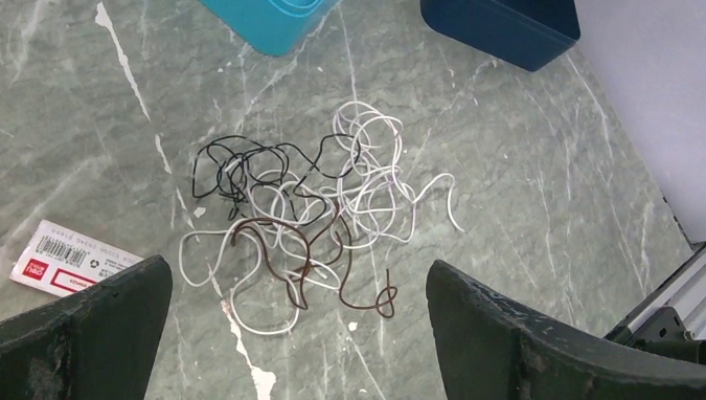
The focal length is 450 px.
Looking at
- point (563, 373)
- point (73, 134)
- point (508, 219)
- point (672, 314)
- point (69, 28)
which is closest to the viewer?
point (563, 373)

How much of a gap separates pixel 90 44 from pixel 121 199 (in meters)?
0.120

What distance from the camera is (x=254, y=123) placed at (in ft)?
1.175

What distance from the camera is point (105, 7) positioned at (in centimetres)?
32.7

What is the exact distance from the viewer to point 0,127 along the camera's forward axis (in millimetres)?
265

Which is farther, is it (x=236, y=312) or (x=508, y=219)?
(x=508, y=219)

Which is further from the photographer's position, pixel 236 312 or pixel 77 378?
pixel 236 312

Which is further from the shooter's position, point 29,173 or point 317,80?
point 317,80

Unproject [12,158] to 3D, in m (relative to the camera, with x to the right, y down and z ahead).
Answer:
(-0.212, -0.026, 0.263)

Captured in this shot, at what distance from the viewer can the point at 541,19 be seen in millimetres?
594

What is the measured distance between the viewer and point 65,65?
29.8 cm

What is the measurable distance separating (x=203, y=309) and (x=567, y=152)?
46.2cm

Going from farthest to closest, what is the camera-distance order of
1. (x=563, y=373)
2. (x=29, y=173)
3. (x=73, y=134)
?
1. (x=73, y=134)
2. (x=29, y=173)
3. (x=563, y=373)

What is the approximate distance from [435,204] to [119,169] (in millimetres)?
269

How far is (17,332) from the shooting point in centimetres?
7.7

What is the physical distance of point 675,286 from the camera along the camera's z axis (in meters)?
0.576

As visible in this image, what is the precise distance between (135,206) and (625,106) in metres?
0.689

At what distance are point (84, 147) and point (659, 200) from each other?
0.679 m

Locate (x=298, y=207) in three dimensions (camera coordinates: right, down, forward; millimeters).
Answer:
(-43, 6, 352)

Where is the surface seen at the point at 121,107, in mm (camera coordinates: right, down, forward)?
(-164, -66, 308)

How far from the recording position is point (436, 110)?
18.51 inches

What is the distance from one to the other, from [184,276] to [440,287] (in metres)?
0.208

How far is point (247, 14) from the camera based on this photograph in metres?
0.359
